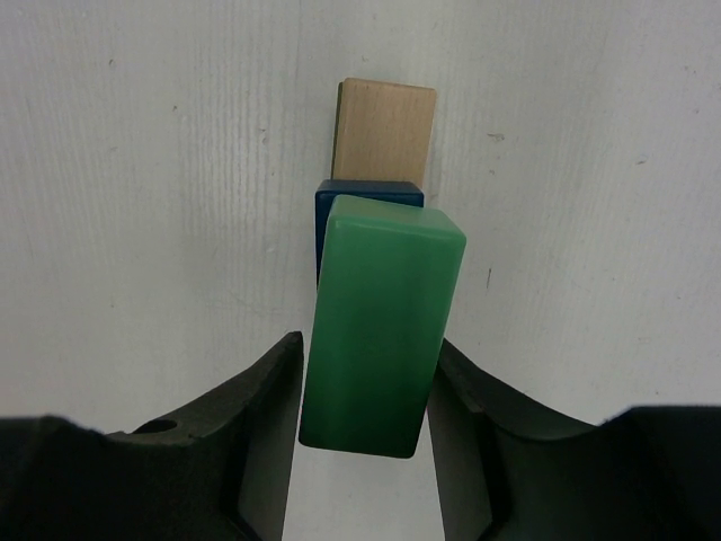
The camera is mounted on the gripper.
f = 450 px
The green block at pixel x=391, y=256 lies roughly 0.062 metres from the fingertips.
